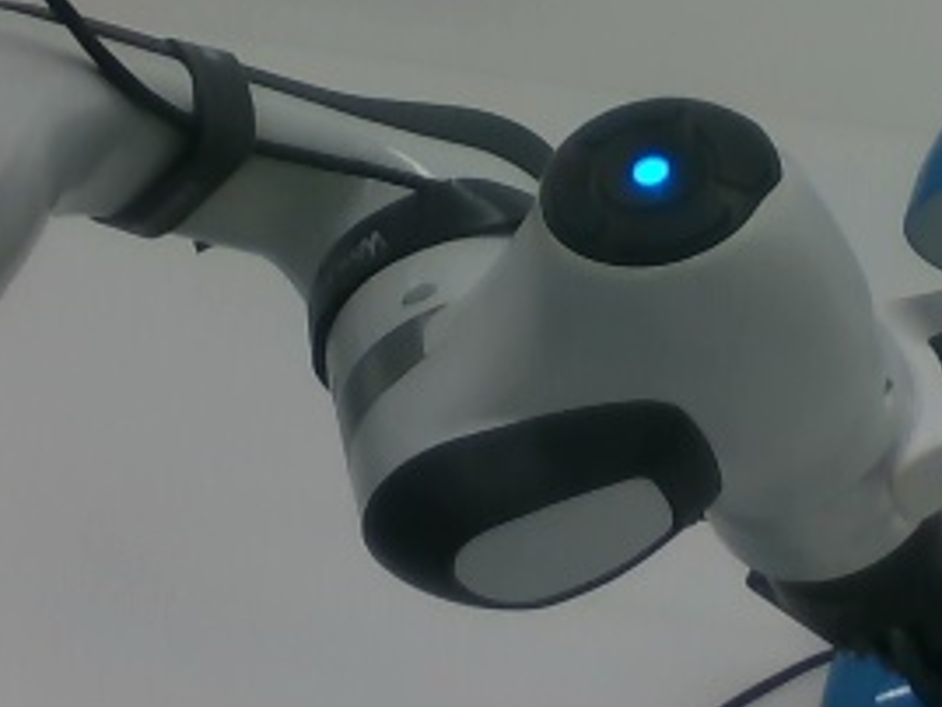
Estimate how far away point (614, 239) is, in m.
0.61
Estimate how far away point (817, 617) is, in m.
0.76
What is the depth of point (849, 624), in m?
0.76
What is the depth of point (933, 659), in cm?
81.8
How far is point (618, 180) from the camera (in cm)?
62.6
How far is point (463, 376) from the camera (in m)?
0.64
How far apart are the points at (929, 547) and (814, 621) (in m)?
0.05
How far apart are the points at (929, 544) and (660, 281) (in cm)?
19.8
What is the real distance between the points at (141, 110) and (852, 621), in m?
0.31
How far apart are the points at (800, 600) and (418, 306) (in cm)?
19.0
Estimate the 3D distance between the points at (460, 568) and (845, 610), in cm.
16.8
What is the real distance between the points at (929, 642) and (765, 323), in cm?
23.7
